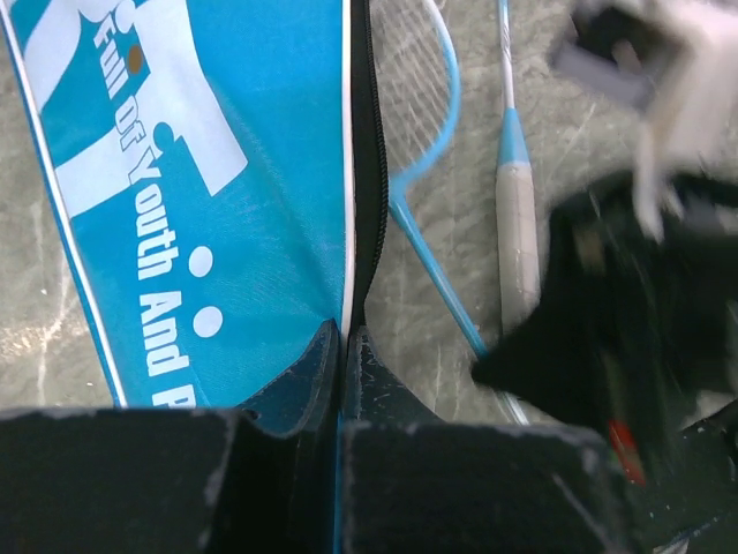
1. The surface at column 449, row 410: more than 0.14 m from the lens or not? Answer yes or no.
yes
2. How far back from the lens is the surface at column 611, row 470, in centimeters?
approx. 3.2 cm
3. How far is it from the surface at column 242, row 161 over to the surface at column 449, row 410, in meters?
approx. 0.210 m
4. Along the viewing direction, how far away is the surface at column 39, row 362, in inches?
approx. 9.7 in
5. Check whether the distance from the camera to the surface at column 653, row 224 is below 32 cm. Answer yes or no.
yes
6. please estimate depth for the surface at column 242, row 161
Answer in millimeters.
approx. 174 mm
